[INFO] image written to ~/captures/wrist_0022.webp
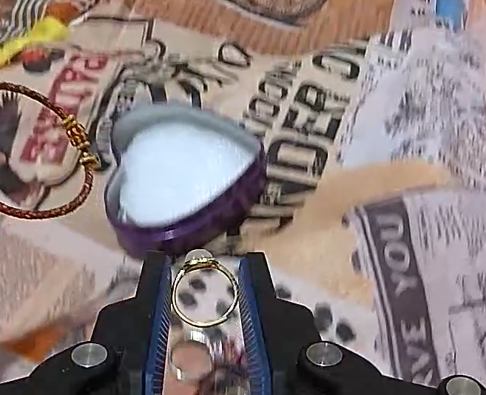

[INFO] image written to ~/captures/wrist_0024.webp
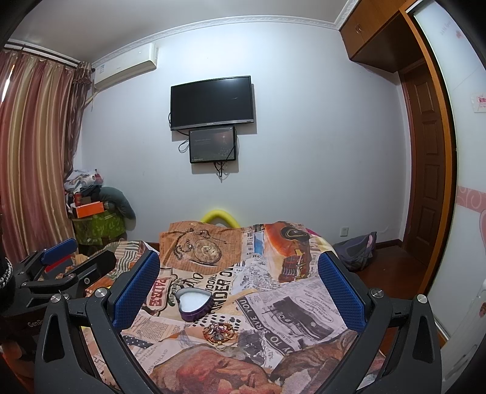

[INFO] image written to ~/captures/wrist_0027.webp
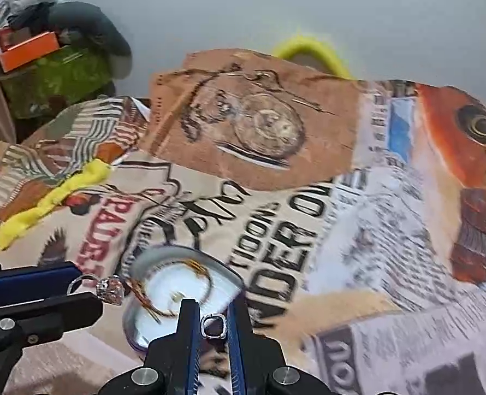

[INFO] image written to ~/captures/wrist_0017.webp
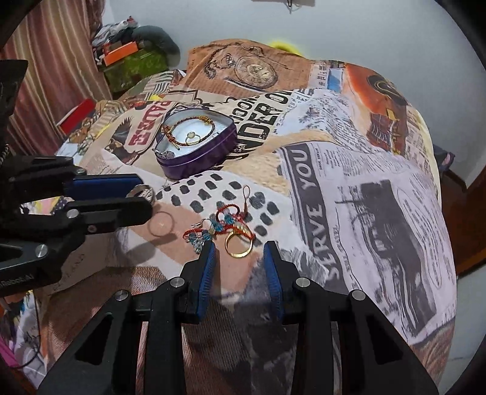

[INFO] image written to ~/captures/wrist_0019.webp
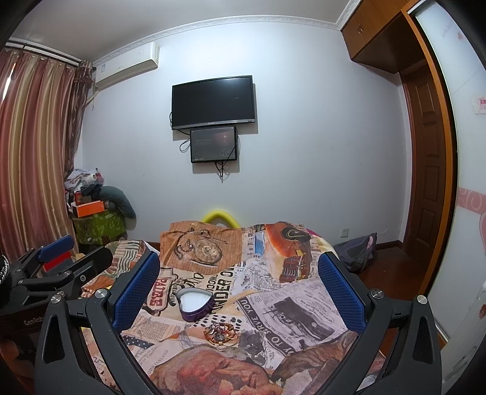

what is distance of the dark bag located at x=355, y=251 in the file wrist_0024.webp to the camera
132.8 centimetres
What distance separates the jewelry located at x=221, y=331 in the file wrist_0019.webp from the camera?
31.2 centimetres
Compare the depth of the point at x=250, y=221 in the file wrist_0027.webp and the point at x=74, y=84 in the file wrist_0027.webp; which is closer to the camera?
The point at x=250, y=221 in the file wrist_0027.webp
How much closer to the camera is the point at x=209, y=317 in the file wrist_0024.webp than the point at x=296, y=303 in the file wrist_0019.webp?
6.2 centimetres
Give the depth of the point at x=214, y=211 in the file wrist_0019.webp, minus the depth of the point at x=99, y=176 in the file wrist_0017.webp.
157.4 centimetres
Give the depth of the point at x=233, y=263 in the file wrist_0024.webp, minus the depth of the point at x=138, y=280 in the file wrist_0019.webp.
69.5 centimetres
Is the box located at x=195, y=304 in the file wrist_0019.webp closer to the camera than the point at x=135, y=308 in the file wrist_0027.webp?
No
